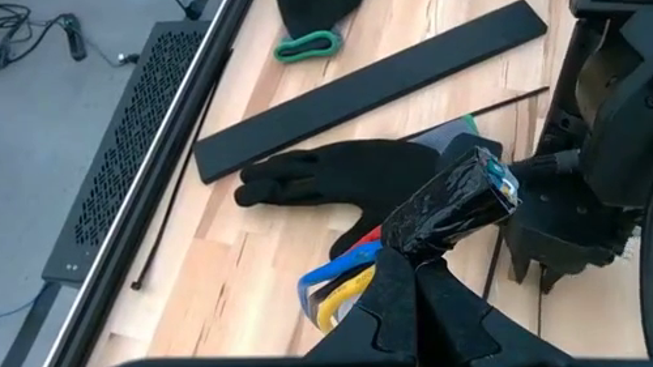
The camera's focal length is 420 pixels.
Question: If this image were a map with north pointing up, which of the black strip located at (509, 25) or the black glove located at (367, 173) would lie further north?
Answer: the black strip

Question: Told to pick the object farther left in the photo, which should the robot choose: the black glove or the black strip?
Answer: the black glove

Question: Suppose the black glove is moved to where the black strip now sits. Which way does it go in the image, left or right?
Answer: right

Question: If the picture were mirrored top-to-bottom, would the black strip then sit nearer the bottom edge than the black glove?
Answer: yes

